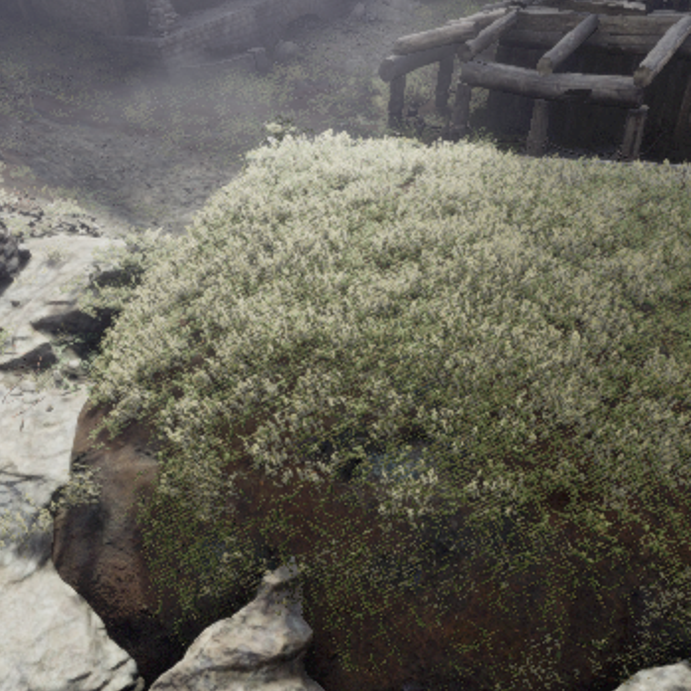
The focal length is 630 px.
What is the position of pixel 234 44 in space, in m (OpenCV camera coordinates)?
(-3.53, -9.81, 21.22)

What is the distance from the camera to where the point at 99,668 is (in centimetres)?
531

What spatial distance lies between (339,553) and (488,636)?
138cm

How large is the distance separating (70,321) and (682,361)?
7.50m

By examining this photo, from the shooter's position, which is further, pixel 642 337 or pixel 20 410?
pixel 20 410

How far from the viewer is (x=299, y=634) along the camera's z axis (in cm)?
519

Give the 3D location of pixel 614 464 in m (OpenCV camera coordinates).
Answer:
(2.35, 1.03, 5.32)

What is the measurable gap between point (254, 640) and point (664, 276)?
543 cm

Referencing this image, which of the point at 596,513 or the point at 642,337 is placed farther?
the point at 642,337

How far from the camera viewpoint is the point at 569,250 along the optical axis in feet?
22.8

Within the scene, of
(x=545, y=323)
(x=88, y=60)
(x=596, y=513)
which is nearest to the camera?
(x=596, y=513)

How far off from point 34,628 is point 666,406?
5769 mm

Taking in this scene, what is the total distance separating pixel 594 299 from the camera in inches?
249

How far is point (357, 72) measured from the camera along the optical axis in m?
21.3

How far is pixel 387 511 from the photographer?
17.4 ft

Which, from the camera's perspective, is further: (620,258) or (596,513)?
(620,258)

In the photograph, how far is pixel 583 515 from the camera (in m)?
5.03

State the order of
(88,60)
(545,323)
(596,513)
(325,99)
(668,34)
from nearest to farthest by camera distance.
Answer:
1. (596,513)
2. (545,323)
3. (668,34)
4. (325,99)
5. (88,60)

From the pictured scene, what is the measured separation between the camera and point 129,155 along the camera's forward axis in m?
17.4

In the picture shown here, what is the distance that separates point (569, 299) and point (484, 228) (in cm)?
144

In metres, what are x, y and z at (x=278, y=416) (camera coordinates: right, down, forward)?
(-0.62, 0.68, 6.06)

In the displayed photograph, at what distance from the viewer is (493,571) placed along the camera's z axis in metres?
5.07

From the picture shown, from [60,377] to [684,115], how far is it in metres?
14.6
